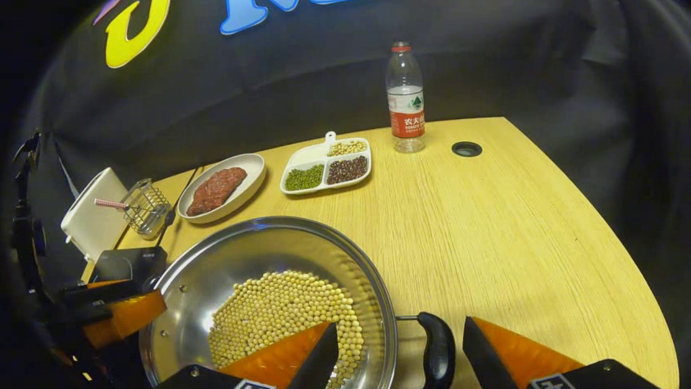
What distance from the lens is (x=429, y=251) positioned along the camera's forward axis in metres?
0.273

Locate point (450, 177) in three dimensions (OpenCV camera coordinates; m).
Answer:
(0.156, -0.031, 0.372)

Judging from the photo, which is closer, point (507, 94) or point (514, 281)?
point (514, 281)

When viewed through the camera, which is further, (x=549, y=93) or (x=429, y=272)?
(x=549, y=93)

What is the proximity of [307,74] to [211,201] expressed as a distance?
345 millimetres

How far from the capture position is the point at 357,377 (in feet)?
0.554

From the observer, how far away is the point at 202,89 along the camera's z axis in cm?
51.5

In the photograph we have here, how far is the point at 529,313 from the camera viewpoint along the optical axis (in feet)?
0.574

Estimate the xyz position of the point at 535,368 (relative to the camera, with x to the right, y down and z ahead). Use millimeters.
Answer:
(73, 79, 62)

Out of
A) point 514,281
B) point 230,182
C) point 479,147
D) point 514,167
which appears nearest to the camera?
point 514,281

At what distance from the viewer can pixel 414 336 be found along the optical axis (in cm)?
19.5

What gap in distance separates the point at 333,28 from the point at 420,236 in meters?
0.476

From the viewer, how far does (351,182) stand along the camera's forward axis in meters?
0.398

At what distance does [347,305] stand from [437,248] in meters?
0.123

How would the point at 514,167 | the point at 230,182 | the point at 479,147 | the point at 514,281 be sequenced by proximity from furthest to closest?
the point at 230,182
the point at 479,147
the point at 514,167
the point at 514,281

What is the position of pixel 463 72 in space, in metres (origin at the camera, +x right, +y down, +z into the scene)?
(0.233, -0.301, 0.461)

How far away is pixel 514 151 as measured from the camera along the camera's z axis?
392 millimetres

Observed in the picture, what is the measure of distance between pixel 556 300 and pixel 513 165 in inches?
10.45

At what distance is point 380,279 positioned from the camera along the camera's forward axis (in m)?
0.179

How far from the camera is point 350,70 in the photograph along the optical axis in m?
0.493

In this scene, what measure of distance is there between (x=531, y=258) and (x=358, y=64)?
0.497 m

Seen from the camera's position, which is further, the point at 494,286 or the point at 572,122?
the point at 572,122

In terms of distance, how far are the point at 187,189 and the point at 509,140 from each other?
2.227ft
